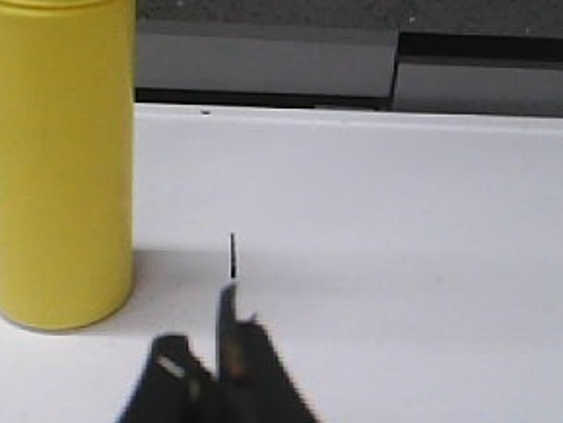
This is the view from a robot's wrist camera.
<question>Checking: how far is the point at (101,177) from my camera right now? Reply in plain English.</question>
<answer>The z-distance from the camera to the point at (101,177) is 37.1 cm.</answer>
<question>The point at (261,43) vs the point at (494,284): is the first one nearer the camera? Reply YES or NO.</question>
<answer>NO.</answer>
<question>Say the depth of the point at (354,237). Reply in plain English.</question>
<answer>The point at (354,237) has a depth from the camera of 48.2 cm.</answer>
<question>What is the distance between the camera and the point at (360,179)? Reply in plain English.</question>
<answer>Seen from the camera, the point at (360,179) lies at a depth of 53.3 cm.</answer>
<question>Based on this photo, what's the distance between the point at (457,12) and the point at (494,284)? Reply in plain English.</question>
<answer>Going straight from the point at (457,12) to the point at (494,284) covers 18.4 cm.</answer>
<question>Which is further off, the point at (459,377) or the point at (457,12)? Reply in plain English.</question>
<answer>Ranking the point at (459,377) and the point at (457,12) by depth, the farther comes out as the point at (457,12).</answer>
